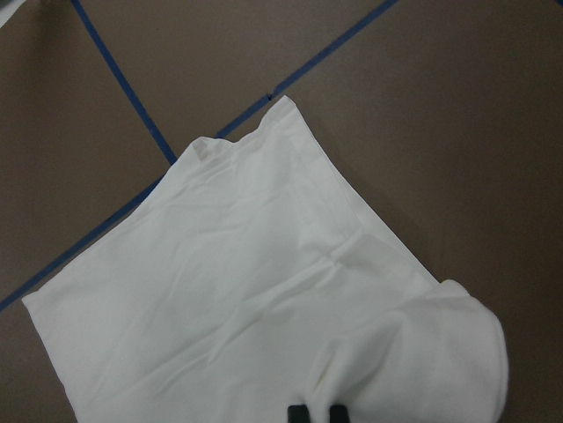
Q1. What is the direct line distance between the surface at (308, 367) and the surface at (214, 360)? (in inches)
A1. 3.4 in

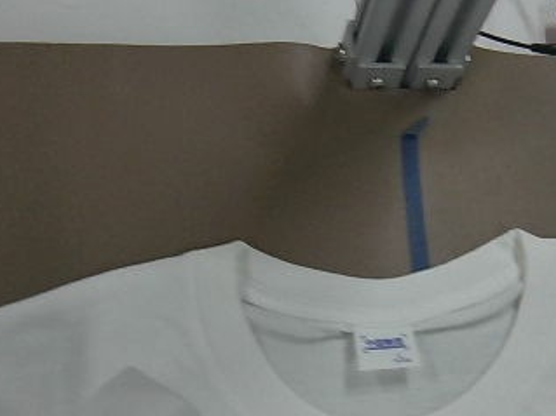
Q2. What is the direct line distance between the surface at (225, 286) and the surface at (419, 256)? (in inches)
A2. 4.0 in

